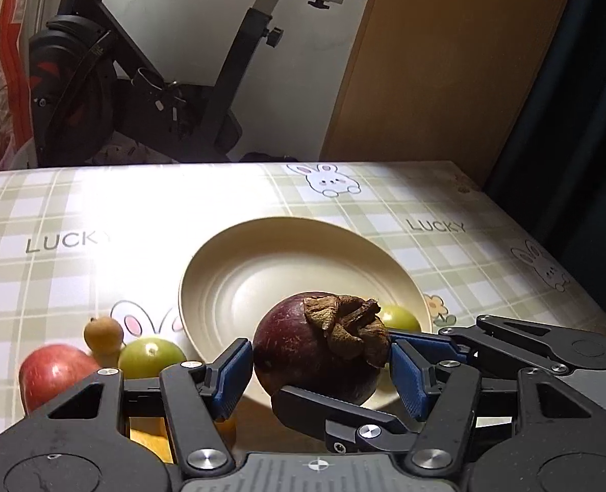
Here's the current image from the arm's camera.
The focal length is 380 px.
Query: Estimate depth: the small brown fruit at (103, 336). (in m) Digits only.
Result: 0.223
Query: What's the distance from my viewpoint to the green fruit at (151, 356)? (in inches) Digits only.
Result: 7.8
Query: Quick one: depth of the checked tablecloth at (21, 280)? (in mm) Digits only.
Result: 256
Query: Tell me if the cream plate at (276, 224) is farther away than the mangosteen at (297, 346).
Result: yes
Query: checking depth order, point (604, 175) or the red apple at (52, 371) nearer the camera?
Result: red apple at (52, 371)
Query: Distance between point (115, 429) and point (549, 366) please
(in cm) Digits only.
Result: 15.6
